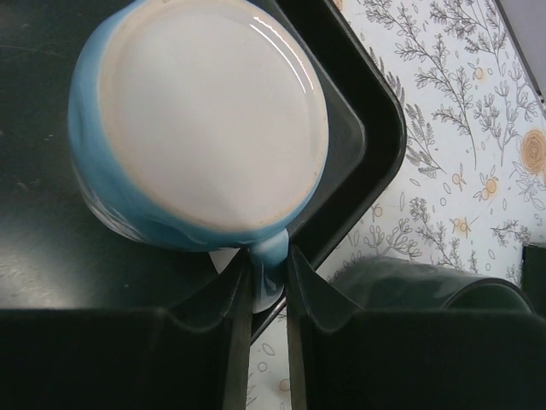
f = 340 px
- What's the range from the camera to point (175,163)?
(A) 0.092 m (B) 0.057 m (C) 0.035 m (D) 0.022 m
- A
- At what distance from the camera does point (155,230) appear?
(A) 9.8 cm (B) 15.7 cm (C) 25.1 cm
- A
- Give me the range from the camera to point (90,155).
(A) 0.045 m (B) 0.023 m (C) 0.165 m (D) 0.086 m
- D
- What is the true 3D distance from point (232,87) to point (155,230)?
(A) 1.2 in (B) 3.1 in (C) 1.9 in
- C
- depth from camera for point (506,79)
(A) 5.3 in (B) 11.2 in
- B
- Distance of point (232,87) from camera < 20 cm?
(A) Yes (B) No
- A
